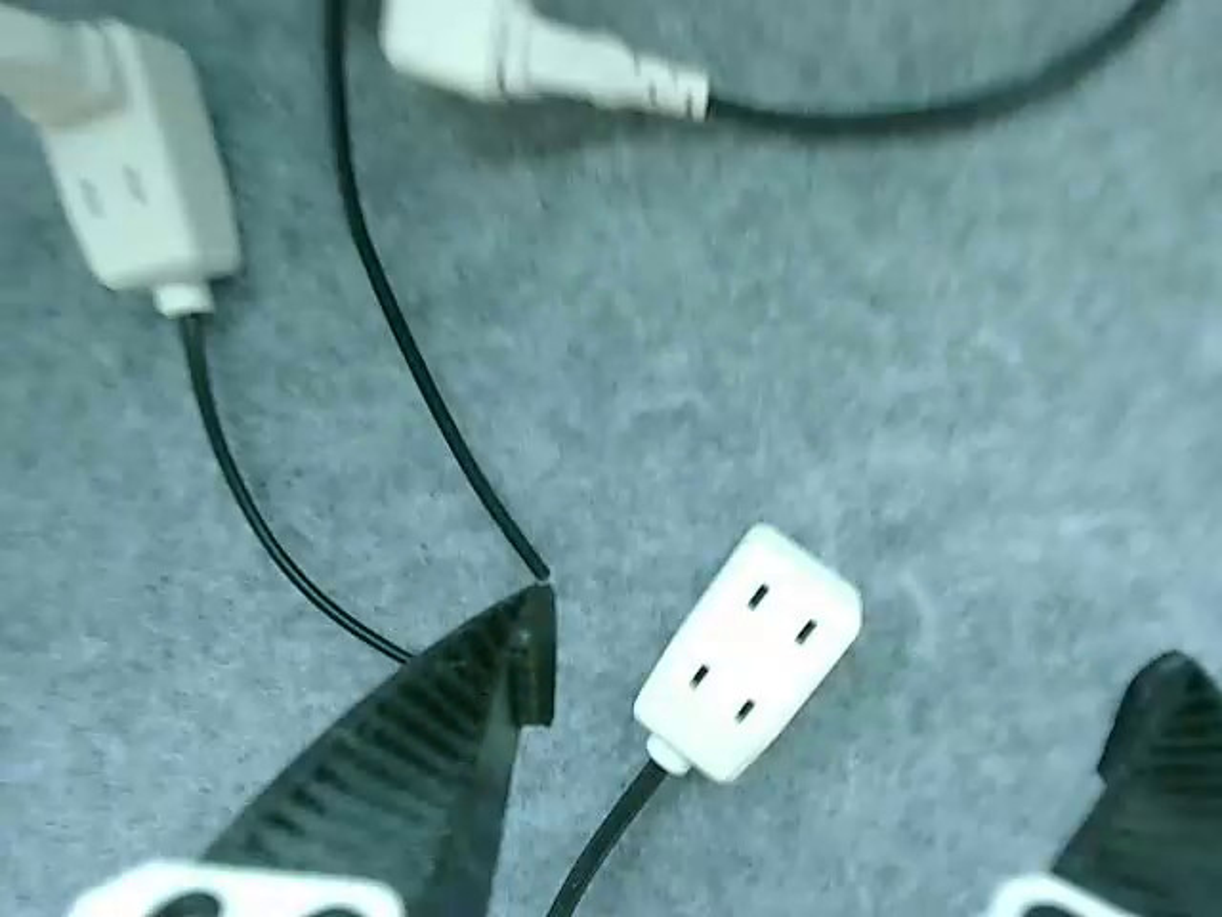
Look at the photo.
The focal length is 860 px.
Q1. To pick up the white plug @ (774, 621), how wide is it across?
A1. 2.9 cm.

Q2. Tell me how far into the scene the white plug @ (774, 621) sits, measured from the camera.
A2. 17.7 cm.

